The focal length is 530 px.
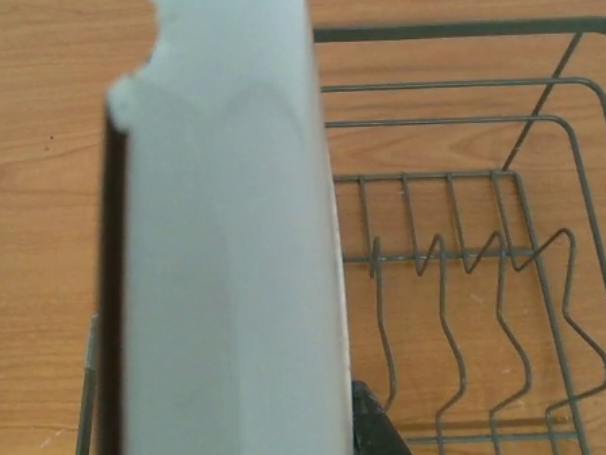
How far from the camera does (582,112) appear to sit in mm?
390

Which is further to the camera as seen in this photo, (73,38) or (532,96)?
(73,38)

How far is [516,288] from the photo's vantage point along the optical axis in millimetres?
335

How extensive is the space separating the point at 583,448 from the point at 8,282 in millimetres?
363

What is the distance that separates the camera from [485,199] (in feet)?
1.19

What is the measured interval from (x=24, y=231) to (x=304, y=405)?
0.34 metres

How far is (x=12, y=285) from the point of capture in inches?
13.45

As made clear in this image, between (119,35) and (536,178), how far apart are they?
0.34m

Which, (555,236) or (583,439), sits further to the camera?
(555,236)

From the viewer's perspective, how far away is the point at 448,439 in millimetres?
298

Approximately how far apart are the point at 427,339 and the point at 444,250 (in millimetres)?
60

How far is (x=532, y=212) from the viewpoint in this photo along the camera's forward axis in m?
0.36

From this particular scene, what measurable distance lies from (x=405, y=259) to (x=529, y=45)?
8.38 inches

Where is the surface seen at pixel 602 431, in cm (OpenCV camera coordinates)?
(16.9, 11.5, 29.9)

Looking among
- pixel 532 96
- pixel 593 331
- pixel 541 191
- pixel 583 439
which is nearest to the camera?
pixel 583 439

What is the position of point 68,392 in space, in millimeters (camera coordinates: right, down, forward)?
(-141, 99, 313)

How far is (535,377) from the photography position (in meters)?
0.31

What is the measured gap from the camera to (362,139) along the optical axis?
1.260ft

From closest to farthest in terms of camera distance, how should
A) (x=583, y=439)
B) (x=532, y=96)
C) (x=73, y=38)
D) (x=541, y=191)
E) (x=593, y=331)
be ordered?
(x=583, y=439) → (x=593, y=331) → (x=541, y=191) → (x=532, y=96) → (x=73, y=38)

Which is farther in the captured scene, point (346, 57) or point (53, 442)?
point (346, 57)

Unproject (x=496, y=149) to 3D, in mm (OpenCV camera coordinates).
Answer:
(138, -56, 378)

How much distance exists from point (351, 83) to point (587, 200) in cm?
18.5

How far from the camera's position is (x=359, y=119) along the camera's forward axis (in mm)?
391
